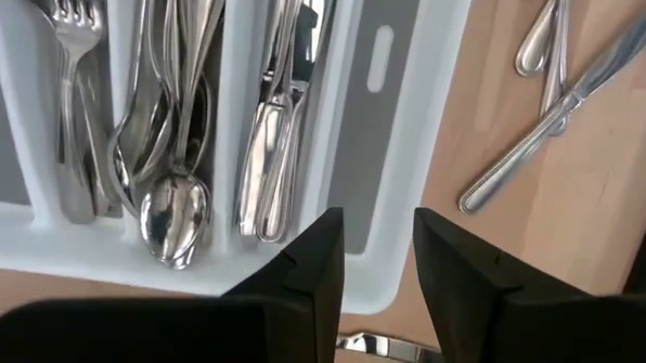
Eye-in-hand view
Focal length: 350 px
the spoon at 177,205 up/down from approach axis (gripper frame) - down: 0.043 metres
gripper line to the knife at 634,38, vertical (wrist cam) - up: 0.055 metres
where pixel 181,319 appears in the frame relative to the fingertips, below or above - below
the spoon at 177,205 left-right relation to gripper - left
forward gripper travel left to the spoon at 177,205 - 0.101 metres
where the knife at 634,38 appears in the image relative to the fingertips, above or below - above
